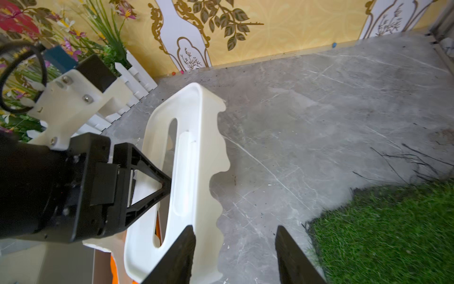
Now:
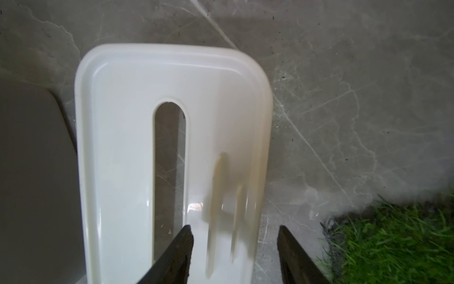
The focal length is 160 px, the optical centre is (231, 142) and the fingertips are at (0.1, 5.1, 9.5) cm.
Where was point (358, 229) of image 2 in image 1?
[317, 223]
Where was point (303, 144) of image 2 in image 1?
[286, 190]
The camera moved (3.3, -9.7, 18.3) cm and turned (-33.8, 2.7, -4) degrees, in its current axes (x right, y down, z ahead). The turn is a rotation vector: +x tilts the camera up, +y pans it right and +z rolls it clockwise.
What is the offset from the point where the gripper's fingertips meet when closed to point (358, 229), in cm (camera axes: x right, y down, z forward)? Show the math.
Match in image 1: (317, 223)
Lens distortion: small
With the camera's turn undone = (317, 223) rotated by (33.8, -2.7, 4) degrees = (297, 127)
Disparity in y = 127 - 229 = -102 px
Pixels from centre = 127 - 142 = -15 px
Depth = (focal length · move down - pixels from centre · move ahead) / disparity = (160 · (-9.7) - (-15) · 18.3) / (-102) = (-1552 - (-274.5)) / (-102) = -1277.5 / (-102) = 12.5 cm
Right of the camera ≈ 10.0 cm
Down from the camera ≈ 6.4 cm
Offset = (right, down, depth) - fingertips = (10.0, 6.4, 12.5) - (0.1, 5.1, 9.5) = (9.9, 1.3, 3.0) cm
Would closing now pinch that exact spot? no
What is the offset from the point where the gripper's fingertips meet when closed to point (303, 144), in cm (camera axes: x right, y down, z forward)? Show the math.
Match in image 1: (286, 190)
Lens distortion: small, but non-square pixels can throw off triangulation
Depth by eye ≈ 13.0 cm
Right of the camera = (x - centre x) · depth / focal length = (303 - 231) · 13.0 / 160 = 5.8 cm
Down from the camera = (y - centre y) · depth / focal length = (144 - 142) · 13.0 / 160 = 0.2 cm
Offset = (right, down, depth) - fingertips = (5.8, 0.2, 13.0) - (0.1, 5.1, 9.5) = (5.7, -4.9, 3.5) cm
Would closing now pinch that exact spot? no
